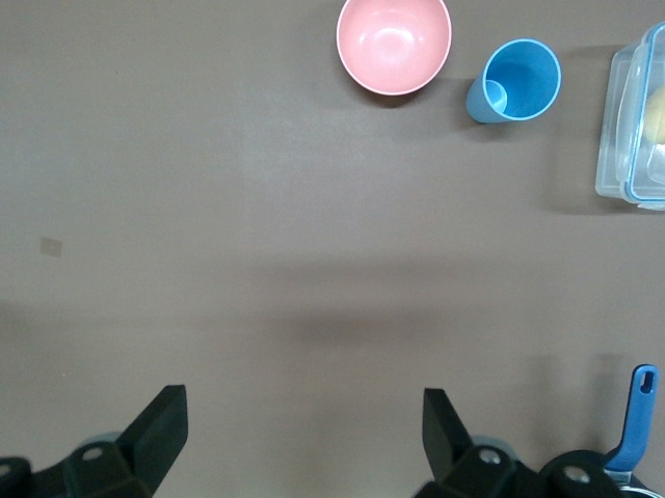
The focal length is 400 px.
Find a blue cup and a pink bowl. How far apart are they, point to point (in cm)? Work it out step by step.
Blue cup: at (517, 83), depth ~ 49.1 cm
Pink bowl: at (393, 42), depth ~ 50.5 cm
Offset in the image plane ~ 16.2 cm
Depth offset = 50.5 - 49.1 = 1.4 cm
Straight-line distance = sqrt(offset in the image plane**2 + depth offset**2) = sqrt(16.2**2 + 1.4**2) = 16.3 cm
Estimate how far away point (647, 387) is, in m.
0.492
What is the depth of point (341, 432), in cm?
60.3
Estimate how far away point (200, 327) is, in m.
0.581
